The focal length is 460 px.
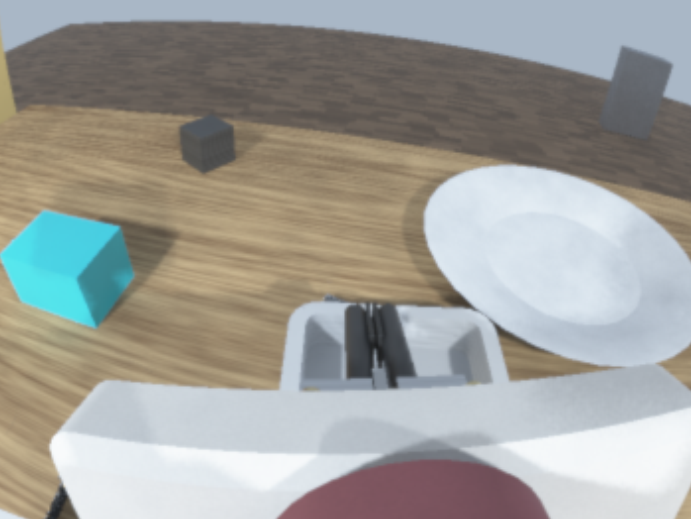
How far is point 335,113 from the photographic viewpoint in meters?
2.526

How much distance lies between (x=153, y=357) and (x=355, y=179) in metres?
0.212

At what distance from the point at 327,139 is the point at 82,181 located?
0.732ft

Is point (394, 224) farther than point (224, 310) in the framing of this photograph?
Yes

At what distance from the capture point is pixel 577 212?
33.5 centimetres

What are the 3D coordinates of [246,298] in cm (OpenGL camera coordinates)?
(-5.6, -2.2, -25.6)

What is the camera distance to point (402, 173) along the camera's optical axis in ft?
1.229

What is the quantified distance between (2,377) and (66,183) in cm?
19.6

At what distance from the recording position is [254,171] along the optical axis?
0.362 metres

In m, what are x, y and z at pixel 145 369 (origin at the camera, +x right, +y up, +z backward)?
(-0.101, -0.056, -0.213)

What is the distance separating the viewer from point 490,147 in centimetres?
234.5

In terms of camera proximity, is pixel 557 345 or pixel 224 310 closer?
pixel 557 345

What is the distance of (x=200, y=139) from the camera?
33.4cm

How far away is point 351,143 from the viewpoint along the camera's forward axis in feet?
1.346

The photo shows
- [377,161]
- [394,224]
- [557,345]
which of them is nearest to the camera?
[557,345]

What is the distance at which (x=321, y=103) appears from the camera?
2.631m

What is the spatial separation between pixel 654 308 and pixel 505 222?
12.5 centimetres
